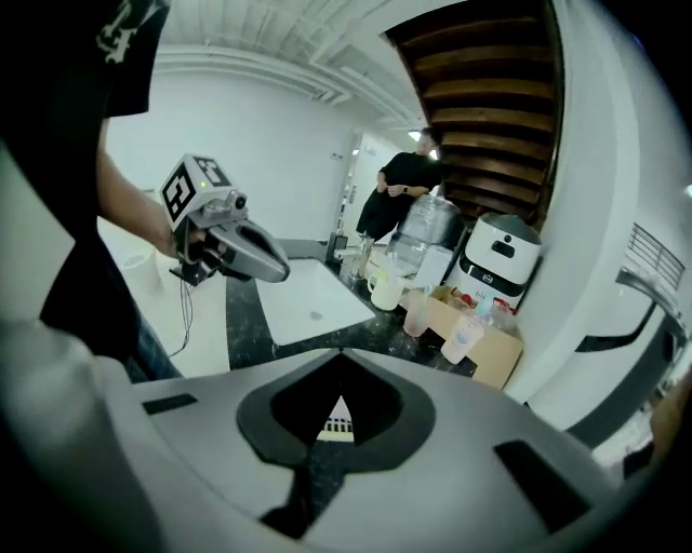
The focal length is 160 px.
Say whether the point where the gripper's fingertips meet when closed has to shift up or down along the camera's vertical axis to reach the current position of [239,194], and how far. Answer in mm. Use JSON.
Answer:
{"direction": "up", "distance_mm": 156}

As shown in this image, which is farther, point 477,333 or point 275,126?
point 275,126

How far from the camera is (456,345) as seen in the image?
0.323m

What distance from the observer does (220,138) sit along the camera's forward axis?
1.338m

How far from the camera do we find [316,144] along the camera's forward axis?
2.044 meters

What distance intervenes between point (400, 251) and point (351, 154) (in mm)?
1991

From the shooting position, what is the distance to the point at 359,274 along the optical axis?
64.1cm

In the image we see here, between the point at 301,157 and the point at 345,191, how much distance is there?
36.58 inches

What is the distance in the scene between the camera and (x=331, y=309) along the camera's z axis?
45.7cm

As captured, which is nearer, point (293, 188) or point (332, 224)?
point (293, 188)

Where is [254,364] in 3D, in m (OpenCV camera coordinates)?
(-0.160, 0.170, 0.249)

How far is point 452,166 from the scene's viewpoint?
1631 millimetres

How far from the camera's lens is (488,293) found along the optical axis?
3.026 feet

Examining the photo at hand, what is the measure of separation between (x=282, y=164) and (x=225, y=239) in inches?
94.19

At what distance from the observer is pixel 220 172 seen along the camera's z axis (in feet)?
0.561

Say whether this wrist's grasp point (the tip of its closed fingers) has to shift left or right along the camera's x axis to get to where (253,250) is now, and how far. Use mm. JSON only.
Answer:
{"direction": "left", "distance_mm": 97}

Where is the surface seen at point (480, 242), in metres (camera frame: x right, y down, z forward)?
(0.996, -0.203, 0.976)

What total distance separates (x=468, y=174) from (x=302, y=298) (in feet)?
8.022

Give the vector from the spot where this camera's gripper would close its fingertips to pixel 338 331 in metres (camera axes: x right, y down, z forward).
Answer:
(-0.004, 0.093, 0.272)

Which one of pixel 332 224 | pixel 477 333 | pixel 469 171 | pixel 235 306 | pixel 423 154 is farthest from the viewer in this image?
pixel 332 224

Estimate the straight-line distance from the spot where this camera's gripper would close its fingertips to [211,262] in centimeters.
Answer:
20.2

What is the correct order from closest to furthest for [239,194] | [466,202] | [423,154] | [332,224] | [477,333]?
1. [239,194]
2. [477,333]
3. [423,154]
4. [466,202]
5. [332,224]

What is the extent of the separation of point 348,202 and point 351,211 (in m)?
0.185

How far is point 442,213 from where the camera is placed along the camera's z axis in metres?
1.305

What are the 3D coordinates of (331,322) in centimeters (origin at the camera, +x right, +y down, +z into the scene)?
(-3.1, 13.3, 40.4)

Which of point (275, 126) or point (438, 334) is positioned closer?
point (438, 334)

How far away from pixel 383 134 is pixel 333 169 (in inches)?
52.13
